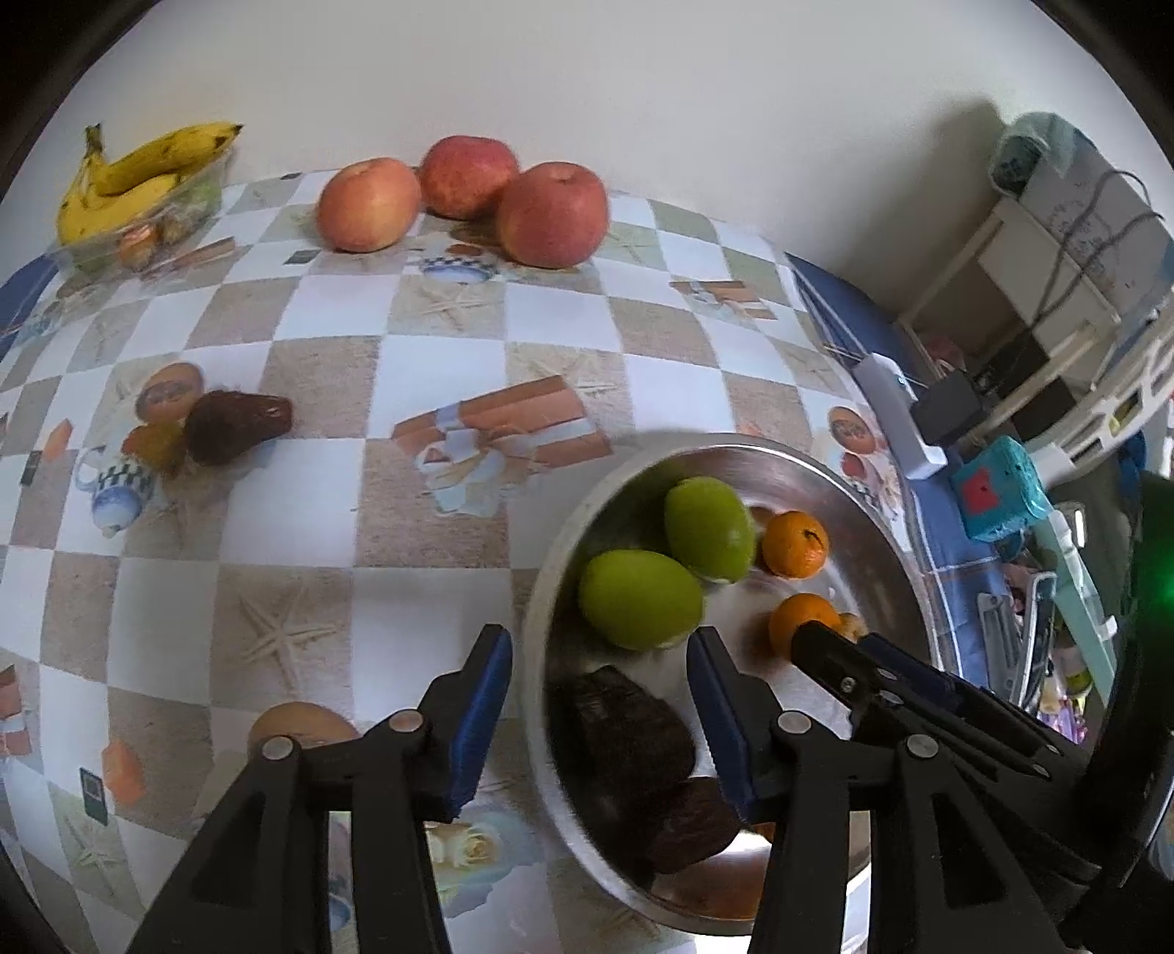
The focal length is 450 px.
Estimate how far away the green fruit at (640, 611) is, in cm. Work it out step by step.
True span: about 3.8 cm
Edge pixels: (640, 550), (640, 650)
Span in pixels = 650 - 550 = 100 px
Depth = focal length * true span / span in pixels = 450 * 3.8 / 100 = 17.1 cm
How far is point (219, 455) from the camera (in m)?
0.143
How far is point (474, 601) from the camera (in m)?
0.173
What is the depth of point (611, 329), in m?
0.252
